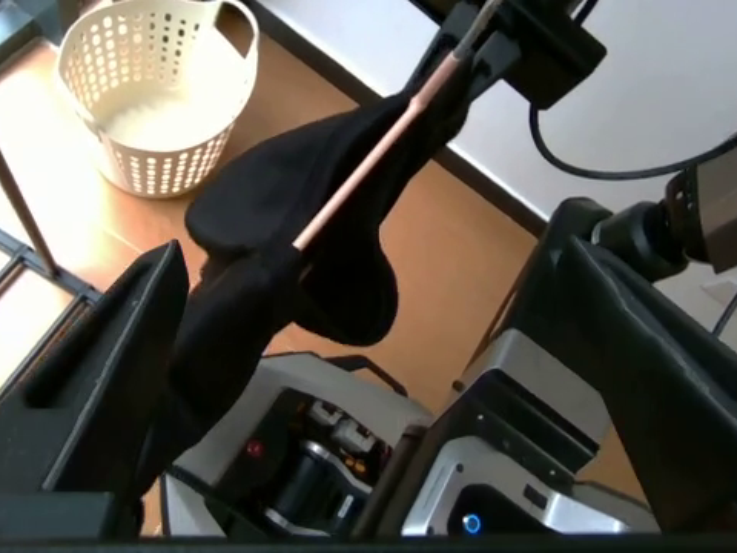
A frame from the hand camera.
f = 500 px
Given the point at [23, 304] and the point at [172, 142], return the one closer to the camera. Closer: the point at [23, 304]
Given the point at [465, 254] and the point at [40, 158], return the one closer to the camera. Closer: the point at [40, 158]
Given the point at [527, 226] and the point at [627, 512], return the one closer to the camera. Closer: the point at [627, 512]
